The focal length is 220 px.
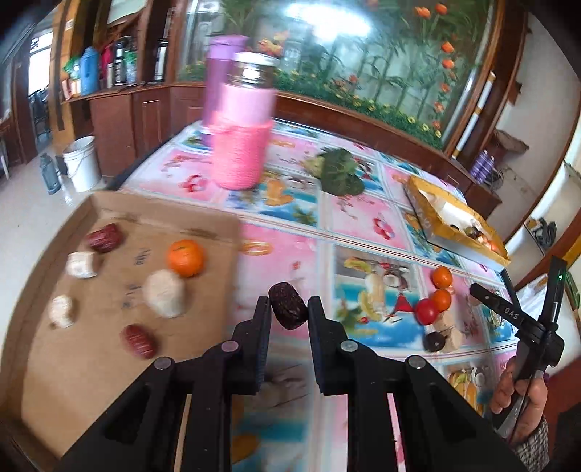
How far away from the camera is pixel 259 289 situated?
213 mm

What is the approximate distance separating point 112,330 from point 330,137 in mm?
562

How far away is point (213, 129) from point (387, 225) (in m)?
0.291

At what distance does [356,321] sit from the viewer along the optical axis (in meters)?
0.212

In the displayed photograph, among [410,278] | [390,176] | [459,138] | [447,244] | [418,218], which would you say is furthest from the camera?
[459,138]

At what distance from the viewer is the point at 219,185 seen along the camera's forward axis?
30.0 cm

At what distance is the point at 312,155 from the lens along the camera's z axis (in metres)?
0.440

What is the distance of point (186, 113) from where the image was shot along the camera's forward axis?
107.5cm

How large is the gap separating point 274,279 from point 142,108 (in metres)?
1.396

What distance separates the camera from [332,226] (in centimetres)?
30.2

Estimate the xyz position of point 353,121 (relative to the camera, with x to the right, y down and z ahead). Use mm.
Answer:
(357, -684, 1076)

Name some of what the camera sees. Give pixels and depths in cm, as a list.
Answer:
- cardboard tray (120,261): 18.1 cm
- bench (363,225): 32.1 cm

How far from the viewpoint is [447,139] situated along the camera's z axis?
108.1cm

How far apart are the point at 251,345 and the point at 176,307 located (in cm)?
11.2

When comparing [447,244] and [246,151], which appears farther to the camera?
[447,244]

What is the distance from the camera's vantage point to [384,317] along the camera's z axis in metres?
0.222

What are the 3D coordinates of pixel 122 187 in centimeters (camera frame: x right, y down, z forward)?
(-24.4, -8.3, 25.3)

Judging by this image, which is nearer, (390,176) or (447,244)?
(447,244)
